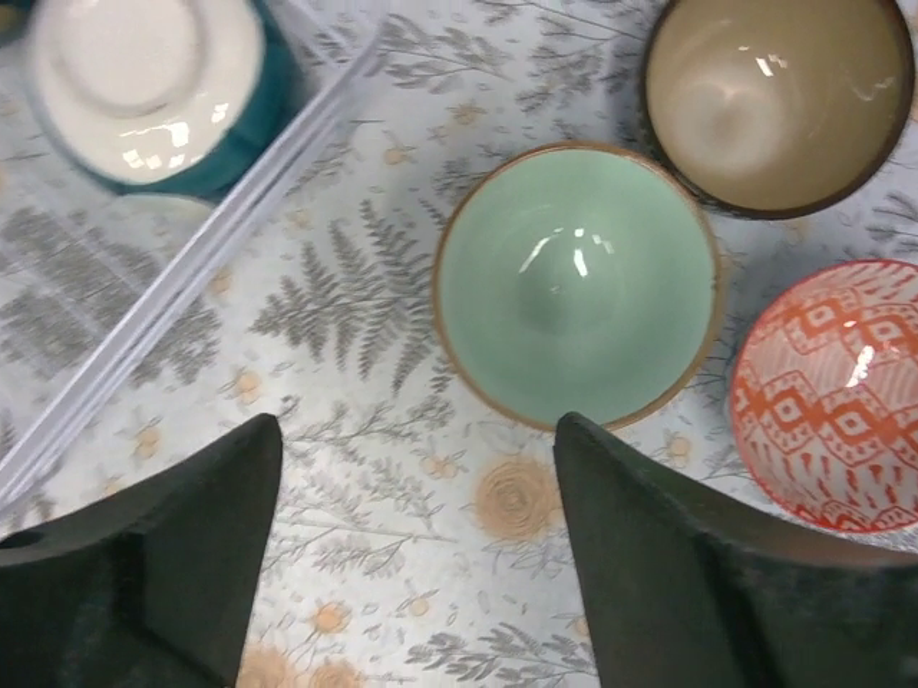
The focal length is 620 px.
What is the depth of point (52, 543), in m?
0.07
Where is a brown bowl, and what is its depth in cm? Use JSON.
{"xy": [778, 101], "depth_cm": 29.0}
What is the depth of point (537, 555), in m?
0.33
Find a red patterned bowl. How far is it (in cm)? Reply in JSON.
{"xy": [868, 394], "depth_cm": 30.3}
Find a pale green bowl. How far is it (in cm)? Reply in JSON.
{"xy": [578, 284], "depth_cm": 31.7}
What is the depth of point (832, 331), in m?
0.30
